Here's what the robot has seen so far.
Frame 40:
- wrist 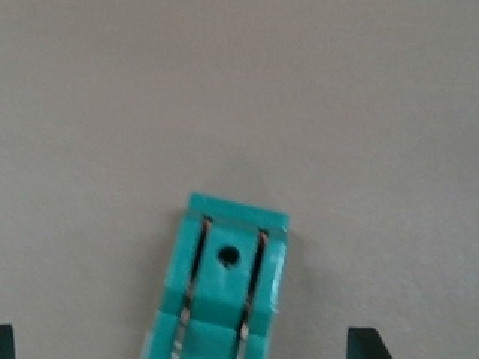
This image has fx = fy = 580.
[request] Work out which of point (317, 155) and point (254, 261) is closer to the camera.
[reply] I'd say point (254, 261).
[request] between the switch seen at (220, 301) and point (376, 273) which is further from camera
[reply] The more distant is point (376, 273).
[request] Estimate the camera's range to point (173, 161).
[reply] It's roughly 27.5 cm from the lens.
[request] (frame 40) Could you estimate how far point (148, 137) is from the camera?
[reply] It's 27.8 cm away.
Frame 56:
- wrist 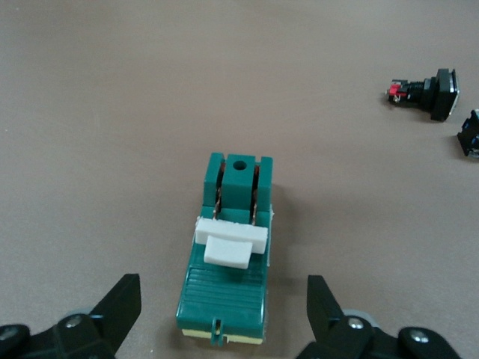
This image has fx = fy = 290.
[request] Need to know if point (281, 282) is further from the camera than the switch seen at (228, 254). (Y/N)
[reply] Y.
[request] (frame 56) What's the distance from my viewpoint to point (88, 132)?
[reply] It's about 27.8 cm away.
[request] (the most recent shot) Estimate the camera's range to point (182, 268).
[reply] Looks like 18.6 cm.
